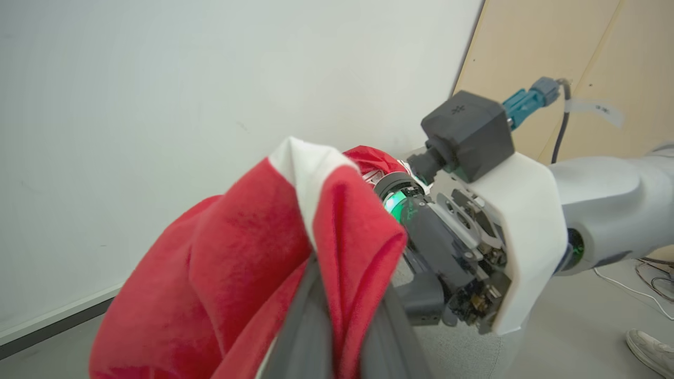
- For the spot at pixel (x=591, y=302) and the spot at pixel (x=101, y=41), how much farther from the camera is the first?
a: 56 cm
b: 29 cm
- a
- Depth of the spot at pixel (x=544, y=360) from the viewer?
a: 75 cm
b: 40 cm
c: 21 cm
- a
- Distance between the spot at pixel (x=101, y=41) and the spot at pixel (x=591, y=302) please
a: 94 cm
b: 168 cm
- b
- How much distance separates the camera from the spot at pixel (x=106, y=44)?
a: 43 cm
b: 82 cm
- a
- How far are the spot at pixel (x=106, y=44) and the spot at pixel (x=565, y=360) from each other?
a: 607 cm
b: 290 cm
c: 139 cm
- c
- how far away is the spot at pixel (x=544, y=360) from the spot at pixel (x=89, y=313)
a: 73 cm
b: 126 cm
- b
